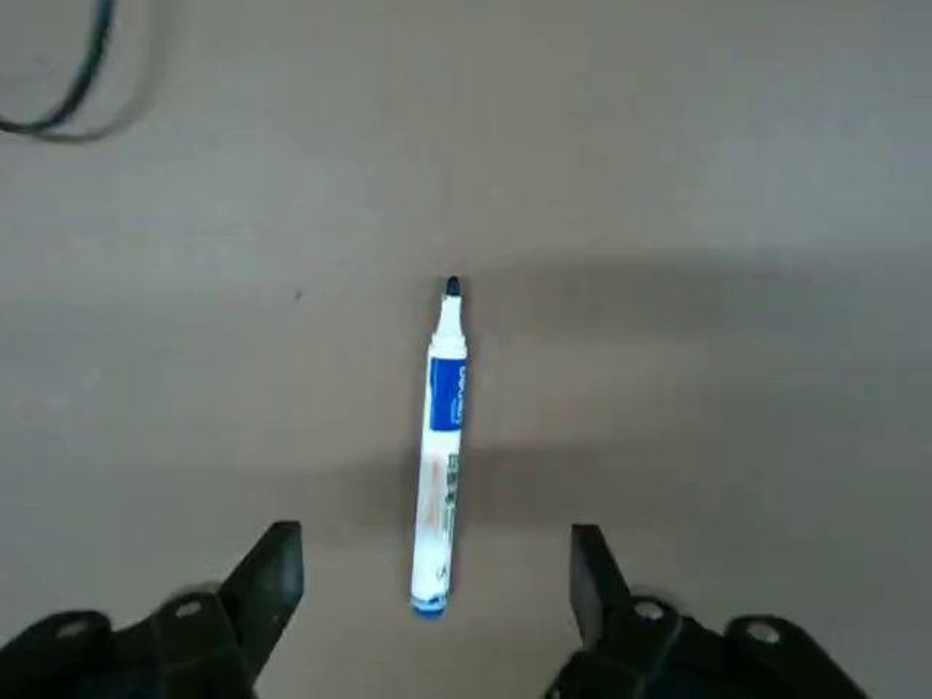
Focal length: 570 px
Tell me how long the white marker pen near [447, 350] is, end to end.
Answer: Approx. 13.6 centimeters.
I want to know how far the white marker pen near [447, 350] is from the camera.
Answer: Approx. 21.2 centimeters.
